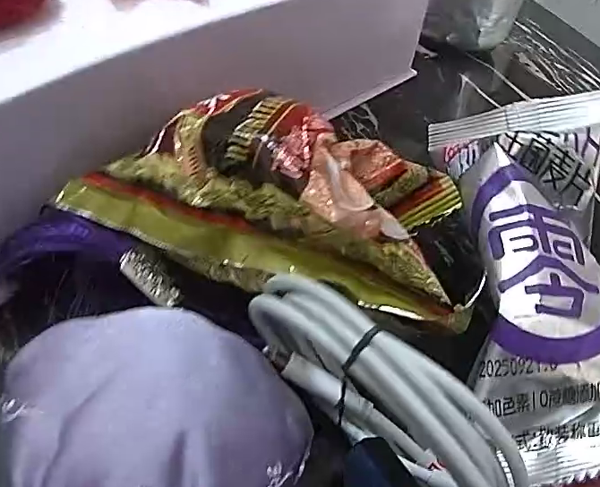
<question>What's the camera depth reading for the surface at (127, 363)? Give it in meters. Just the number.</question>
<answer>0.095</answer>
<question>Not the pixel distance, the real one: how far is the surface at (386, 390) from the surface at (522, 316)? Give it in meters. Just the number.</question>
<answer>0.048</answer>
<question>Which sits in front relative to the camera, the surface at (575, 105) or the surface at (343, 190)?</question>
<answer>surface at (343, 190)</answer>
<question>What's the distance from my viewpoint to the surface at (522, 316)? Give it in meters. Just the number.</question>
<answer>0.118</answer>
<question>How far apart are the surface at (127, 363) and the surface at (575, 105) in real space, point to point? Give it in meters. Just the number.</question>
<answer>0.138</answer>
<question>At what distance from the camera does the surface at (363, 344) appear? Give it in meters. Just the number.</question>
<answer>0.092</answer>
